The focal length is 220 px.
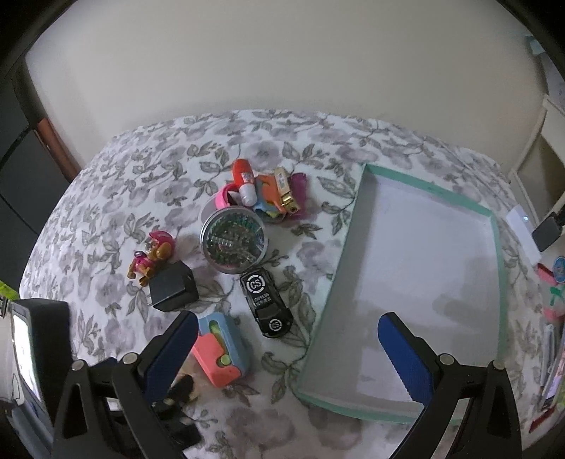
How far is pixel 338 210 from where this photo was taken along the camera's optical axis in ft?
0.872

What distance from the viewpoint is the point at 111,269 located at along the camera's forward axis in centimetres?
25.1

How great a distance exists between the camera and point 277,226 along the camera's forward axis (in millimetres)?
261

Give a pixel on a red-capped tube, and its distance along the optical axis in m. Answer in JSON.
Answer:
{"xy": [244, 179], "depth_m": 0.243}

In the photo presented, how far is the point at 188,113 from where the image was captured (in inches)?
19.25

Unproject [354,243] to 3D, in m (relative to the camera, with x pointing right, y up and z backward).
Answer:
(0.077, 0.006, -0.238)

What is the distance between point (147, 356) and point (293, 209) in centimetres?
21.8

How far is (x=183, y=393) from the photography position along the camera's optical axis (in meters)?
0.124

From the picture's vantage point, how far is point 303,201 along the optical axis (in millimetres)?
276

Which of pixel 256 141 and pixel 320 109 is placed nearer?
pixel 256 141

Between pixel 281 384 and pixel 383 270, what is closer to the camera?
pixel 281 384

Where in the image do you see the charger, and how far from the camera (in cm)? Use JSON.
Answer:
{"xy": [173, 287], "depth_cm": 20.2}

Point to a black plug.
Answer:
(547,233)

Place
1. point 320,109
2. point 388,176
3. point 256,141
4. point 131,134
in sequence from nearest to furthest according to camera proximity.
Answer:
1. point 388,176
2. point 256,141
3. point 320,109
4. point 131,134

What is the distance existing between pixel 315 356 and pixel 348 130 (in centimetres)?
37.9

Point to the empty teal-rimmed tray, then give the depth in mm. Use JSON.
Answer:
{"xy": [326, 310], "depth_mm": 204}

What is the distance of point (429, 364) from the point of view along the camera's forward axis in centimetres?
6.0

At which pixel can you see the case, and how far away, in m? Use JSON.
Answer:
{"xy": [218, 352], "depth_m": 0.175}

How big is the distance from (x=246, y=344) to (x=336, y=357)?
87mm

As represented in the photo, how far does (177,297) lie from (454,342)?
30.1cm

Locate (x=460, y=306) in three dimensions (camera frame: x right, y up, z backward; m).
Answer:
(0.201, -0.067, -0.185)

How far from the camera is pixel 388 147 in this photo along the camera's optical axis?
0.328 meters
